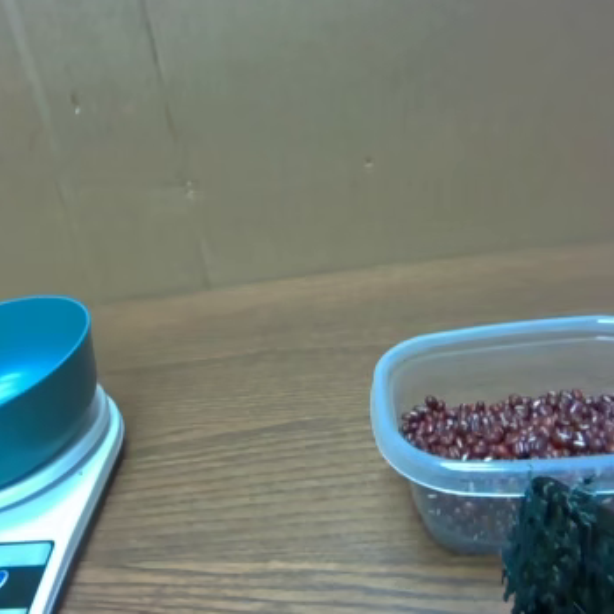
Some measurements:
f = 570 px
<question>Find the gripper displacement, left-right and up-down in the camera view, that aligns it with the scale at column 32, row 516.</question>
<answer>Left: 12.9 cm / down: 19.1 cm.</answer>
<question>State the lateral offset of the bowl at column 21, row 353 with respect to the gripper tips.</question>
<answer>Left: 17.7 cm.</answer>
<question>how far in front of the tool tip is the bowl at column 21, row 353, along the approach</question>
<answer>Around 31.5 cm.</answer>
<question>Teleop check — nudging the hand 30 cm forward, would it still be short of the scale at column 32, row 516? (Y/N)</question>
<answer>N.</answer>
